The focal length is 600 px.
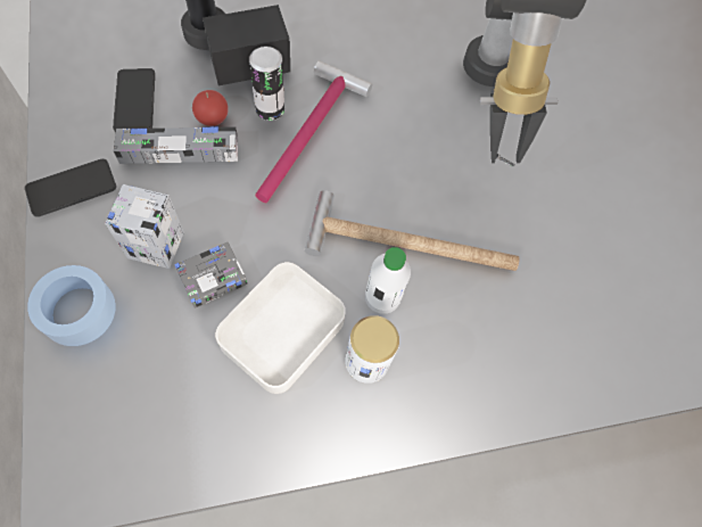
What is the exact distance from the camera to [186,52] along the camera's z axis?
3.713 feet

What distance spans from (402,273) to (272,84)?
1.322 feet

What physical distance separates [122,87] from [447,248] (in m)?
0.657

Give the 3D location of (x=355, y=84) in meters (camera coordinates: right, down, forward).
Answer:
(0.008, -0.328, 1.096)

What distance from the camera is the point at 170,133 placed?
100.8 cm

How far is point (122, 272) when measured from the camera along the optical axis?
36.98 inches

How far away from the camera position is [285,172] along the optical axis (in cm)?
101.4

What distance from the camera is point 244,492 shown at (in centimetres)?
81.9

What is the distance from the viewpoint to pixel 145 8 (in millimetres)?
1172

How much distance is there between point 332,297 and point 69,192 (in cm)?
47.8

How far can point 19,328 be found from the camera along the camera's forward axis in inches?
48.14

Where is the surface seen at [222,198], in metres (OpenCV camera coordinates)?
(-0.218, -0.110, 1.006)

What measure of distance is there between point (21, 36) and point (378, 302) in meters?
1.860

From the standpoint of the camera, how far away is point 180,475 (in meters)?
0.822

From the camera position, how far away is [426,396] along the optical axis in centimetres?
89.1

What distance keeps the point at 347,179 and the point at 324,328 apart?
0.902 feet

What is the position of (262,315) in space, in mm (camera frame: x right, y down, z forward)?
(-137, 81, 922)
